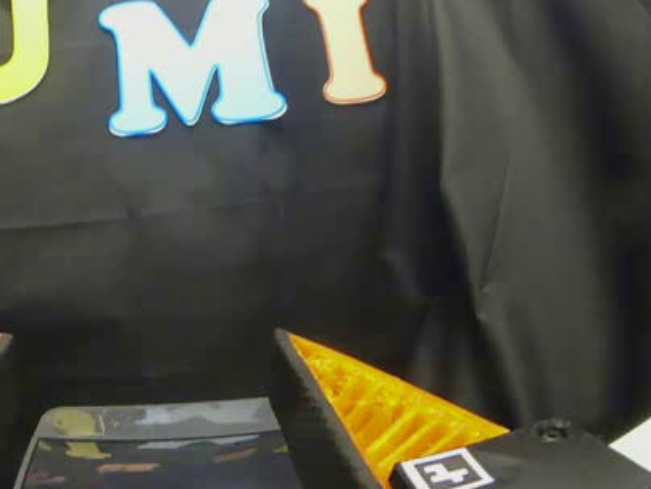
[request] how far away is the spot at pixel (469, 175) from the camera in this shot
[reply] 1125 millimeters.
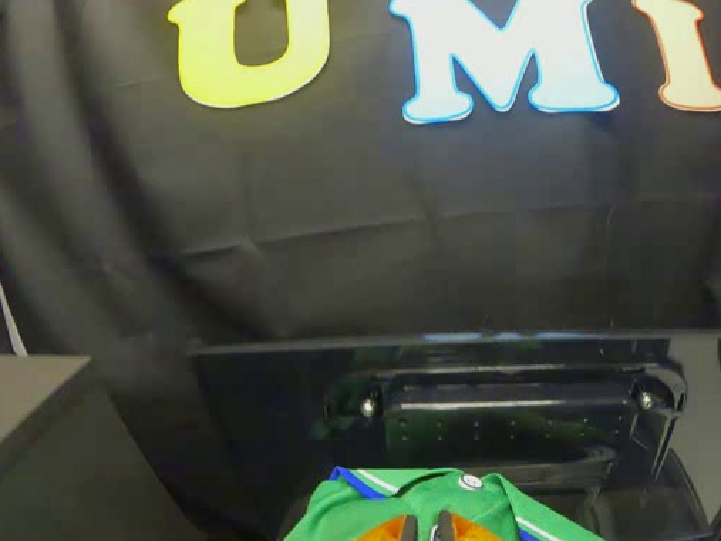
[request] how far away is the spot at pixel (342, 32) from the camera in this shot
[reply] 742 millimeters.
